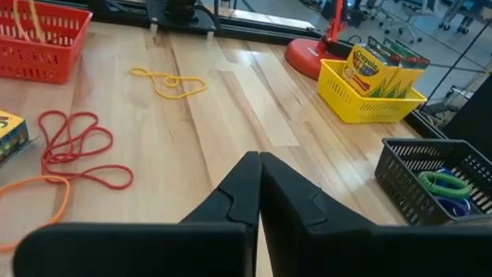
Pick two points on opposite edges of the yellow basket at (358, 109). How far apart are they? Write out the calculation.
Physical size ≈ 15.1 cm
Opposite edges: (318, 81), (405, 115)
Size in pixels = √((405 − 318)² + (115 − 81)²) = 93 px
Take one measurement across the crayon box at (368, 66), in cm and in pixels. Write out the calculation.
Physical size ≈ 7.3 cm
Opposite edges: (349, 57), (391, 78)
Size in pixels = √((391 − 349)² + (78 − 57)²) = 47 px
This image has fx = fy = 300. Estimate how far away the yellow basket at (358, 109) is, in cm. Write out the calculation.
Distance from the camera = focal length × physical size / size in pixels = 300 × 15.1 / 93 = 48.7 cm
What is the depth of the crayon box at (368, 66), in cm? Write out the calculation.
Distance from the camera = focal length × physical size / size in pixels = 300 × 7.3 / 47 = 46.6 cm
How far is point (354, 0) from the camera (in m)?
3.699
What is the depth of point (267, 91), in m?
0.487
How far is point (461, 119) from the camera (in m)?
2.166
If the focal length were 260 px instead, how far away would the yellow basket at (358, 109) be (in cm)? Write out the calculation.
Distance from the camera = focal length × physical size / size in pixels = 260 × 15.1 / 93 = 42.2 cm
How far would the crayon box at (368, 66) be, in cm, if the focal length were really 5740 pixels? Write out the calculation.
Distance from the camera = focal length × physical size / size in pixels = 5740 × 7.3 / 47 = 891.5 cm
